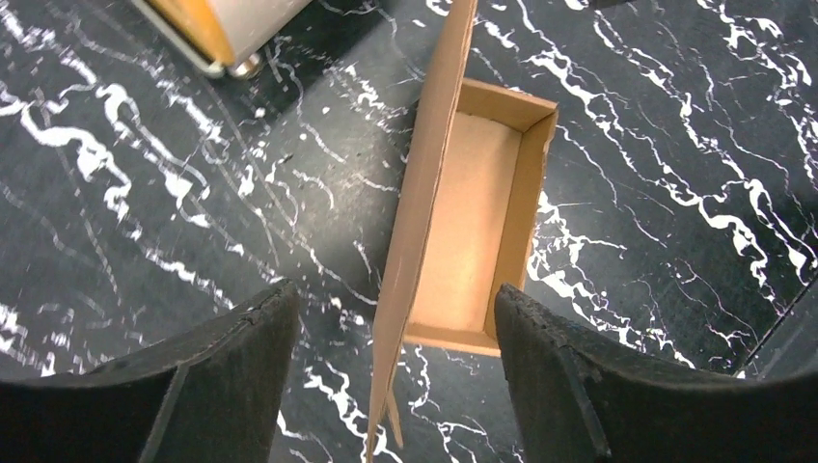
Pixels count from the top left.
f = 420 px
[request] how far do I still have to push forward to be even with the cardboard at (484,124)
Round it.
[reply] 0.20 m
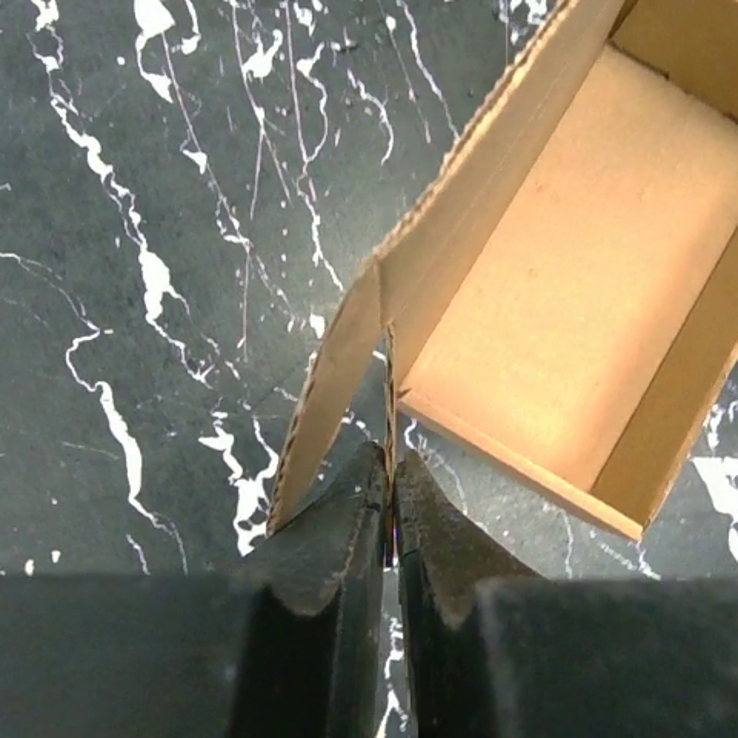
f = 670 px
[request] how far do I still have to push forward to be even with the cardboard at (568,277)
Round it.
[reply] 0.12 m
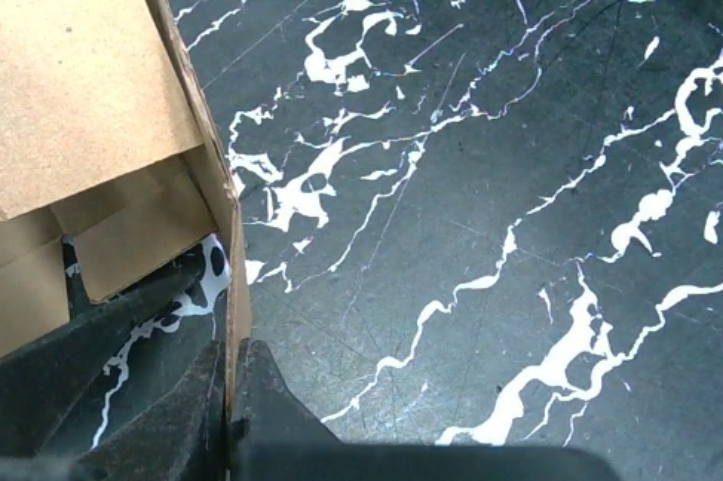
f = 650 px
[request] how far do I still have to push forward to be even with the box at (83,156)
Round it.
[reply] 0.02 m
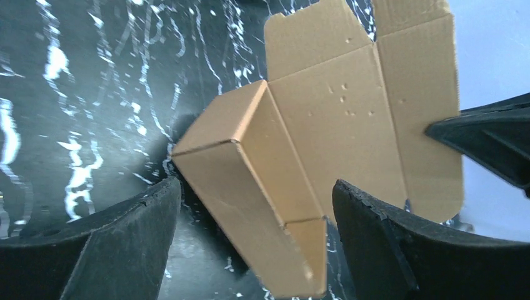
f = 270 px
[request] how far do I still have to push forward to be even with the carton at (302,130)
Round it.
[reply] 0.09 m
